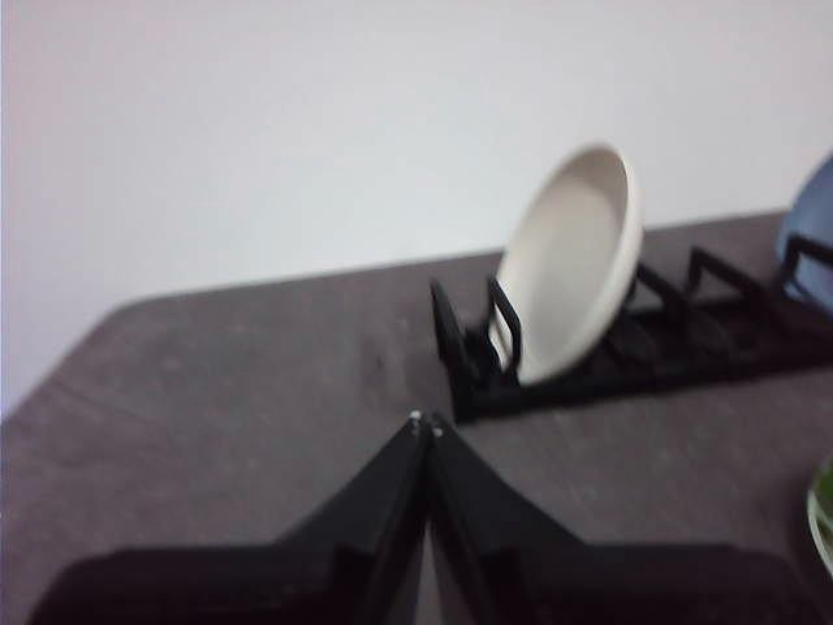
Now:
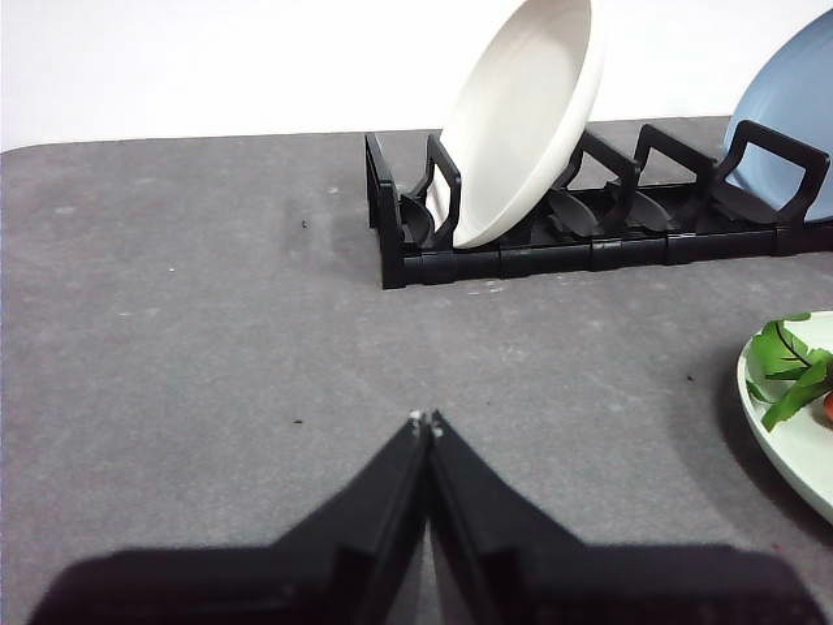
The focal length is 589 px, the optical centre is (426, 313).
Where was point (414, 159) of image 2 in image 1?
[475, 286]
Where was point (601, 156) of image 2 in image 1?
[654, 284]
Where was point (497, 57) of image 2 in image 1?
[544, 202]
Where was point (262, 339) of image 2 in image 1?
hidden
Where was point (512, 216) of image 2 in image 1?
[573, 354]
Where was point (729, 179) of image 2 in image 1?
[788, 287]
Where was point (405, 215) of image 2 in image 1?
[470, 350]
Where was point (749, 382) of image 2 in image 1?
[820, 520]
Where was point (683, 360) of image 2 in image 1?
[757, 492]
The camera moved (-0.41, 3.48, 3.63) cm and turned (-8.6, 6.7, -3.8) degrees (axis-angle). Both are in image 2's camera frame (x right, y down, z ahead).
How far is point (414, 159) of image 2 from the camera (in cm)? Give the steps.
Same point in image 1: (475, 286)
Lens distortion: small
Corrected for the turn = (475, 286) rotated by (8.6, -6.7, 3.8) degrees = (411, 197)
Parallax in y = 197 - 159 = 38 px
Pixels from centre = 197 - 313 = -116 px
Depth = (focal length × move down - pixels from centre × move ahead) / parallax = (589 × 3.48 - (-116) × 3.63) / 38 = (2049.72 - (-421.08)) / 38 = 2470.8 / 38 = 65.0 cm
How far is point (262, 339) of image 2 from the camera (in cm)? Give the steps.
Same point in image 1: hidden, so can't triangulate
Depth ≈ 36.5 cm
